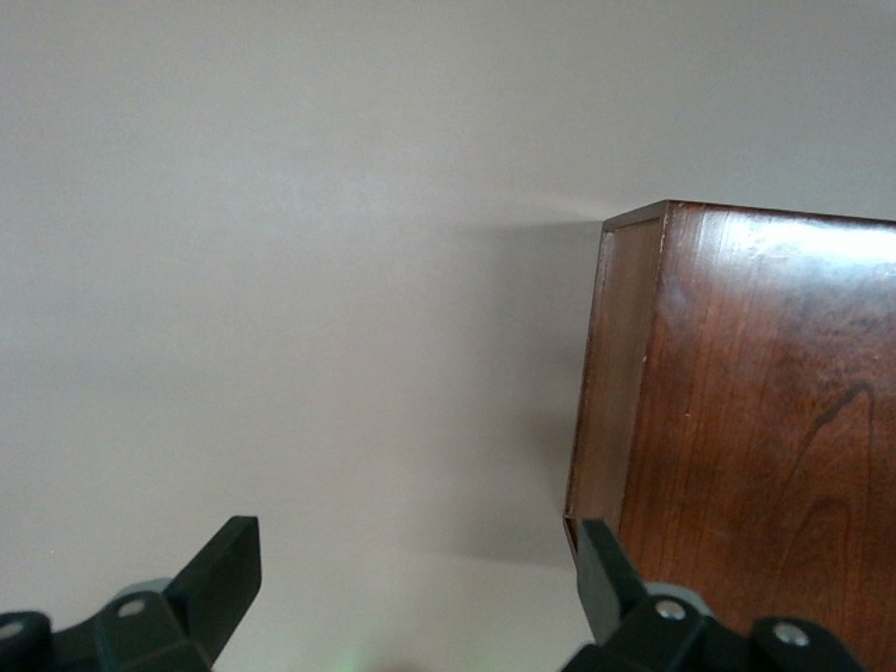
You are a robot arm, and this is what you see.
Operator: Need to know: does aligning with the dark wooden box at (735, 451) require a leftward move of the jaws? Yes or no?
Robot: no
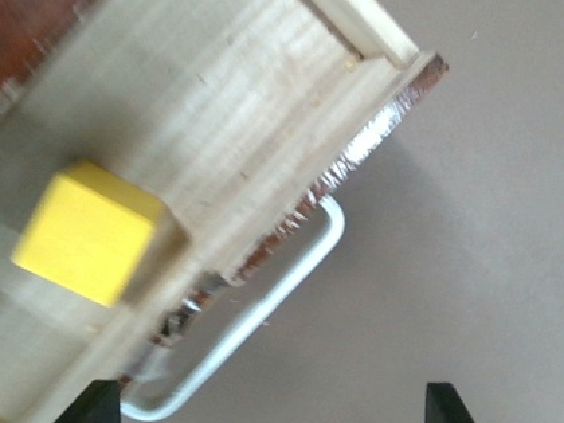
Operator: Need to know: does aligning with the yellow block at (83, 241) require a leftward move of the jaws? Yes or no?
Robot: yes
